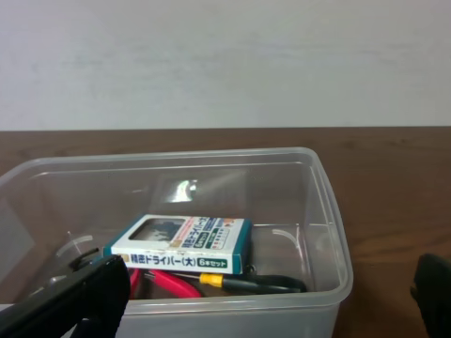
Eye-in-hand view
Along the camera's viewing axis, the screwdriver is 27.5cm out.
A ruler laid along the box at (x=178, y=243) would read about 13.4cm.
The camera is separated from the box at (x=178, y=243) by 29.4cm.
